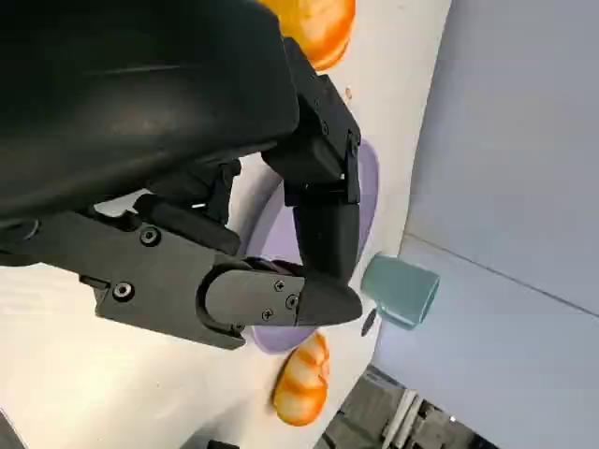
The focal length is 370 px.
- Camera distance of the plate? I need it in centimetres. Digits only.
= 36.0
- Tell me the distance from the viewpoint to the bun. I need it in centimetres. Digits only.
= 40.5
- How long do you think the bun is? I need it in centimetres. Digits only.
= 10.7
